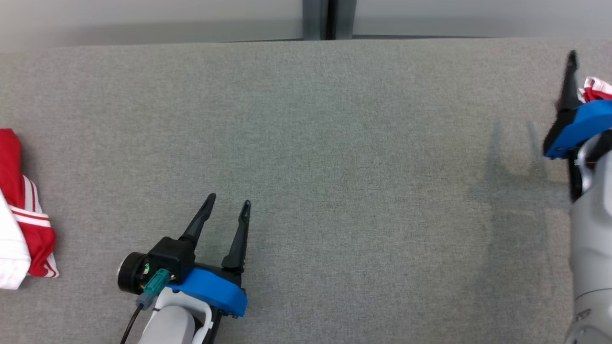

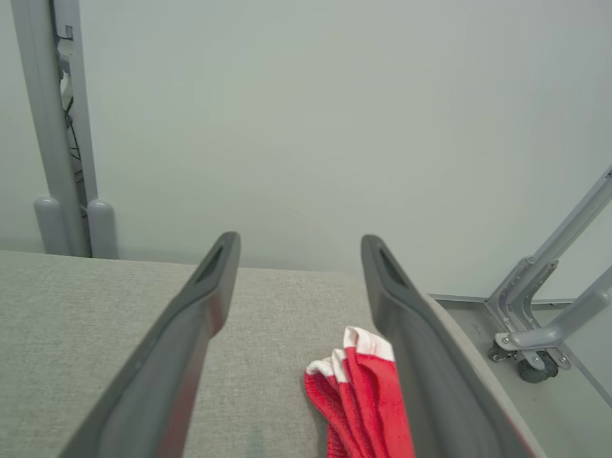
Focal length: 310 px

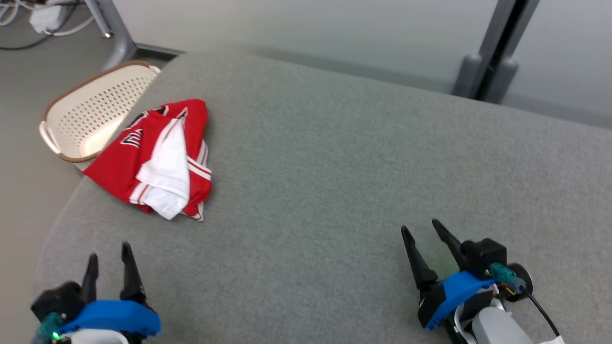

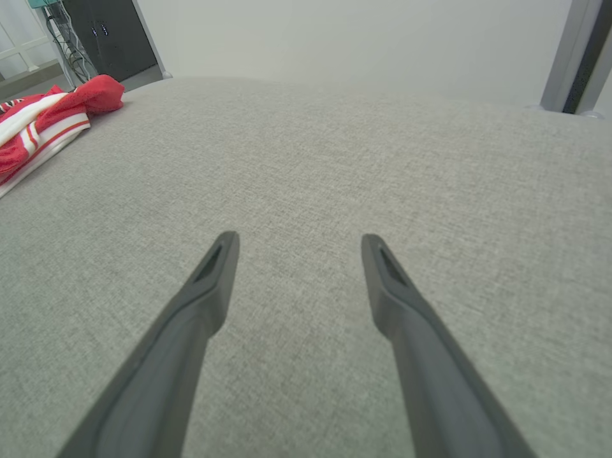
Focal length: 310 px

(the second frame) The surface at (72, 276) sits 27.7 cm from the camera.
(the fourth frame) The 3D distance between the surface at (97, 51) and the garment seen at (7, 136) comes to 189.6 cm.
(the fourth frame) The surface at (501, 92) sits 49.8 cm from the camera.
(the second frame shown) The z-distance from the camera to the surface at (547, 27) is 41.6 cm.
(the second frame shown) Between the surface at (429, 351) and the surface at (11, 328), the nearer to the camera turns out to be the surface at (429, 351).
